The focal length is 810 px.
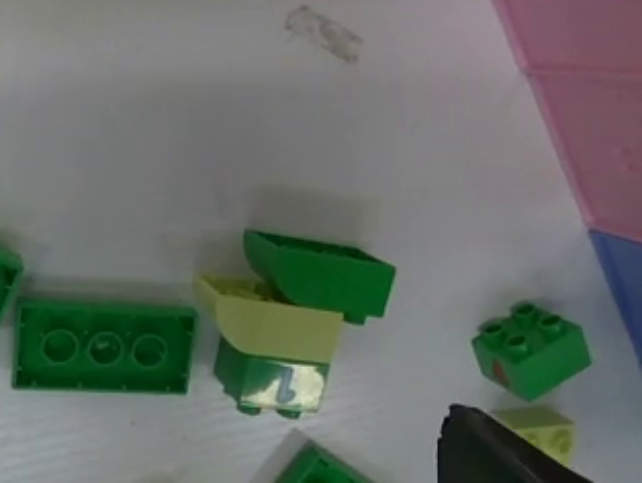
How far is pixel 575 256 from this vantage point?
1.181 ft

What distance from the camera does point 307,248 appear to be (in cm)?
28.5

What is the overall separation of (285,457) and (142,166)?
0.436ft

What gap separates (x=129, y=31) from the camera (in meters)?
0.266

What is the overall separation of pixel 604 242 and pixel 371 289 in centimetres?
11.9

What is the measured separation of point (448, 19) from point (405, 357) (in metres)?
0.130

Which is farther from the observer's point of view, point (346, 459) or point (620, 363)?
point (620, 363)

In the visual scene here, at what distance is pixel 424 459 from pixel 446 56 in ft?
0.547

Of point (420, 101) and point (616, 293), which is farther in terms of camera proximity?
point (616, 293)

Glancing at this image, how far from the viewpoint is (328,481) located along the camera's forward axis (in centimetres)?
32.7

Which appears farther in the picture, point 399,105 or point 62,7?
point 399,105

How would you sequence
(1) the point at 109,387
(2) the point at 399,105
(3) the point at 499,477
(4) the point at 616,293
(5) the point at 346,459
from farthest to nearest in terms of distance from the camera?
(4) the point at 616,293 > (5) the point at 346,459 > (2) the point at 399,105 > (1) the point at 109,387 > (3) the point at 499,477

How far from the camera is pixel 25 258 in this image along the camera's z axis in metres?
0.266

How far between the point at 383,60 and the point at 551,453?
181mm

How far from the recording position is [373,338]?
12.95 inches

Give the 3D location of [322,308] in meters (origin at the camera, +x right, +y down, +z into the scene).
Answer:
(0.000, 0.023, 0.281)

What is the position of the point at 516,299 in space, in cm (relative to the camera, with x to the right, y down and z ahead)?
(8.1, 2.6, 35.3)

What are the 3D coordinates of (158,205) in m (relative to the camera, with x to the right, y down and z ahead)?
(-0.057, -0.013, 0.282)

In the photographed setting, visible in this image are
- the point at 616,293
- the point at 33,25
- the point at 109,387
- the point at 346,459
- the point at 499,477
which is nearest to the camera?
the point at 499,477

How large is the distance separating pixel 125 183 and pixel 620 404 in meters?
0.255

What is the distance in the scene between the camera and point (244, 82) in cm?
28.4

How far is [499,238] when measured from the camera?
1.124ft

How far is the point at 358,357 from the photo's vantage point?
1.076 feet
